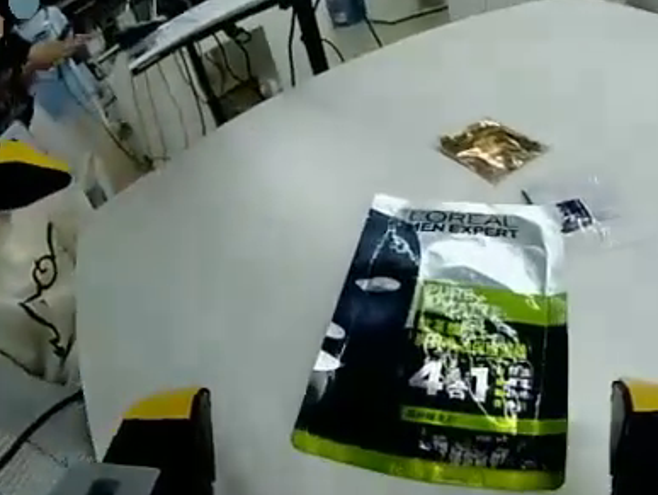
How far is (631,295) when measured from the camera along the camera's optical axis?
0.446 feet

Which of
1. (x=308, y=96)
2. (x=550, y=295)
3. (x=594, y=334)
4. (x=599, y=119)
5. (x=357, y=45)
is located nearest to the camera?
(x=594, y=334)

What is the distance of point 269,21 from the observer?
1.597 m

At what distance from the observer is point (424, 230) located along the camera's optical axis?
206 millimetres

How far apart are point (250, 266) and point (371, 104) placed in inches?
8.32

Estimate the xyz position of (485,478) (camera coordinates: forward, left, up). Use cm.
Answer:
(11.2, -5.6, -9.4)

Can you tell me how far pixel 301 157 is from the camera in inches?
12.14

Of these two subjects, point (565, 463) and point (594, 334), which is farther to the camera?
point (594, 334)

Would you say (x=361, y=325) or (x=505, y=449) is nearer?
(x=505, y=449)

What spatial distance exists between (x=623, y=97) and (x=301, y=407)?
0.388 meters

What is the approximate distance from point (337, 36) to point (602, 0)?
115.93 inches

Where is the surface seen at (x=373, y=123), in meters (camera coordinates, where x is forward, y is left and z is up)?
(0.315, -0.038, 0.114)

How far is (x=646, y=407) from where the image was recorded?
0.059m

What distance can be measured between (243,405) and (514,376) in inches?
5.18

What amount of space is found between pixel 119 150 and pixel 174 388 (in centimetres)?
179.0

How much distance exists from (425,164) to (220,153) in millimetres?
222

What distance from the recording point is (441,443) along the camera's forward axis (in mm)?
128

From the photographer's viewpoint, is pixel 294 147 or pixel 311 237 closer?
pixel 311 237

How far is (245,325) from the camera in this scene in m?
0.204

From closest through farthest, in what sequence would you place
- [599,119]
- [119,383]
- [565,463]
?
[565,463], [119,383], [599,119]

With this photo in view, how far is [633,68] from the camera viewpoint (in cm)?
28.3

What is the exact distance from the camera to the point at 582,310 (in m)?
0.143

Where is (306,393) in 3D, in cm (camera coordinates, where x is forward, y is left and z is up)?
(16.3, 1.3, -6.9)
